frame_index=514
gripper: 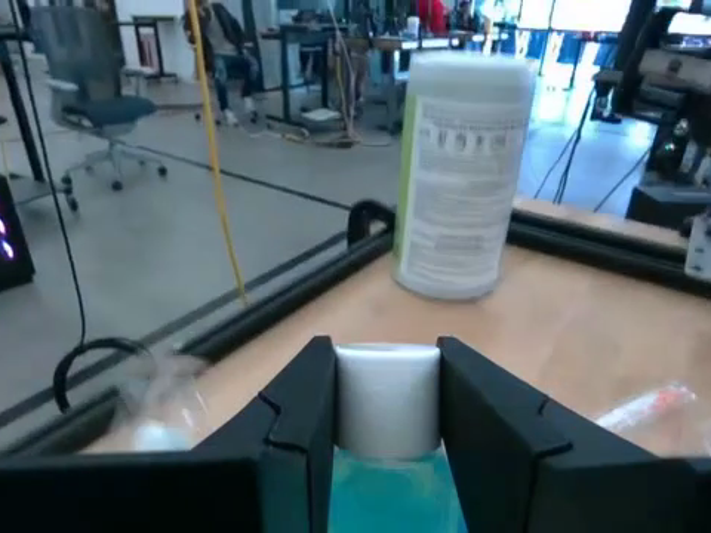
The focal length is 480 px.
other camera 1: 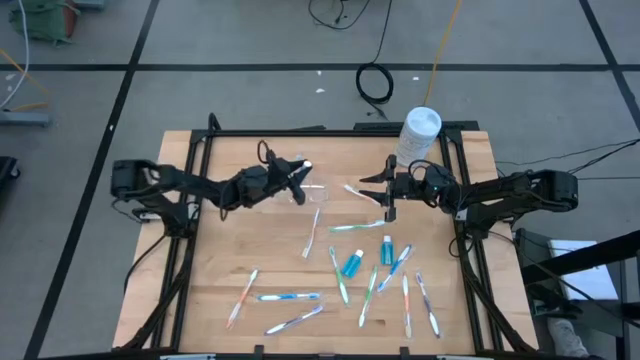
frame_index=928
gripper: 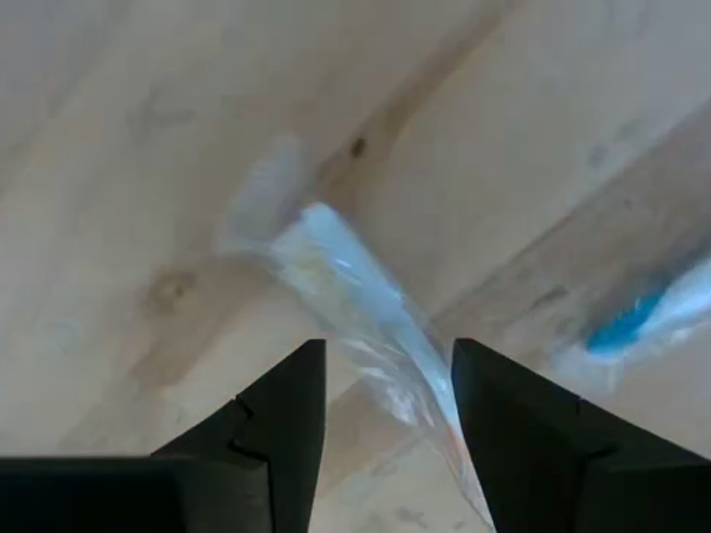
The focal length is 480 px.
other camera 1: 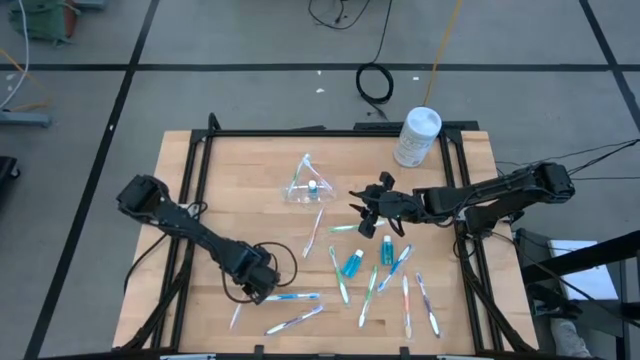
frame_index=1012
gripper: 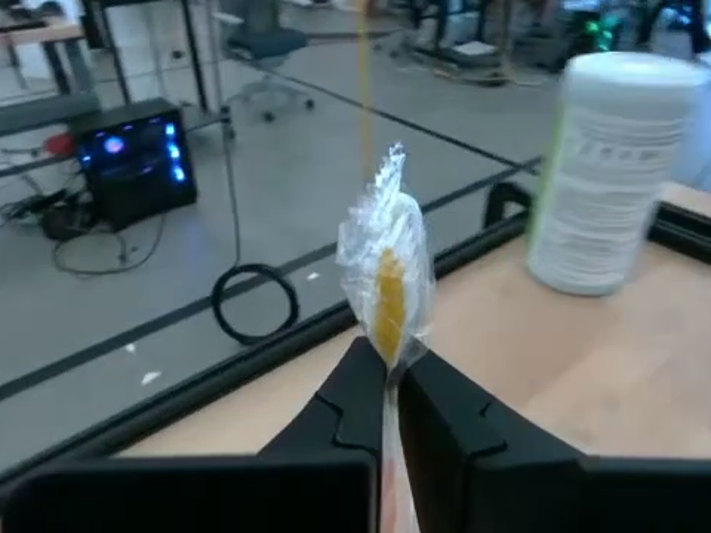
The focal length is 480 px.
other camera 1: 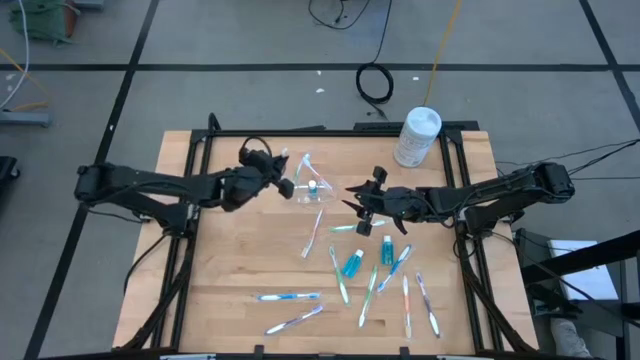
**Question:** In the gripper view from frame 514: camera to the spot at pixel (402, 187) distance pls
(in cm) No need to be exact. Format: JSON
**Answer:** {"answer_cm": 45}

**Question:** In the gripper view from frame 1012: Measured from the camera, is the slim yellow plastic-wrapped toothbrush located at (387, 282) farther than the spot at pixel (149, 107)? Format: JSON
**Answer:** {"answer": false}

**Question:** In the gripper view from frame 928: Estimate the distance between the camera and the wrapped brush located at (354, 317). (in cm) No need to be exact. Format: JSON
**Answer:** {"answer_cm": 13}

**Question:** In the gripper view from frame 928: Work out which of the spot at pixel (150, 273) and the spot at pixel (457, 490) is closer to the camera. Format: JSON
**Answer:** {"answer": "spot at pixel (150, 273)"}

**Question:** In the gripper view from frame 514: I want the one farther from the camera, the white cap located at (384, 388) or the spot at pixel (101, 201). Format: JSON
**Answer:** {"answer": "spot at pixel (101, 201)"}

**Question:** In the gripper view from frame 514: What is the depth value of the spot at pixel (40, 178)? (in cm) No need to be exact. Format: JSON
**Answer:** {"answer_cm": 295}

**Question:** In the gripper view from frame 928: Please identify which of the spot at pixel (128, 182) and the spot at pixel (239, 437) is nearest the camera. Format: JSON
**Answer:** {"answer": "spot at pixel (239, 437)"}

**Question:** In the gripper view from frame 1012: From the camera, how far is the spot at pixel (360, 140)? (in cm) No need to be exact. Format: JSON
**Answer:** {"answer_cm": 313}

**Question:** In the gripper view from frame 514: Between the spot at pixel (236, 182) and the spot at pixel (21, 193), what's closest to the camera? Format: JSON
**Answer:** {"answer": "spot at pixel (21, 193)"}

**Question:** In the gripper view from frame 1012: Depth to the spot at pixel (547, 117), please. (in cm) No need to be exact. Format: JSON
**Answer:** {"answer_cm": 342}

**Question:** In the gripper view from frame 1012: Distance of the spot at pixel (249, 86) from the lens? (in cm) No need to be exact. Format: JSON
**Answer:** {"answer_cm": 378}

